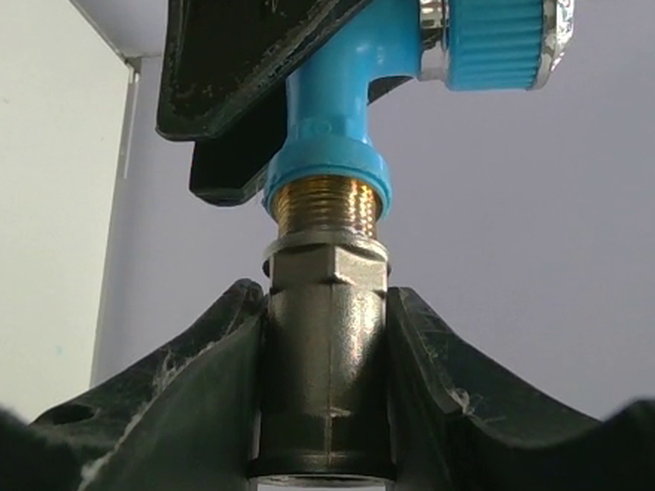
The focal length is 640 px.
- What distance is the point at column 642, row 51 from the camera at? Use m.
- 0.814 metres.
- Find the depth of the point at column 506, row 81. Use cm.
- 15.6 centimetres.
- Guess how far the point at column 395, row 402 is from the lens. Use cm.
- 7.7 centimetres.
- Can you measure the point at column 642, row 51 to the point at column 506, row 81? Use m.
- 0.782 metres.
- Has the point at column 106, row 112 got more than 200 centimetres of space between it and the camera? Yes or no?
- No.
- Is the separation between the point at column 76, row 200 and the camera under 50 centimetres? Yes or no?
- No.
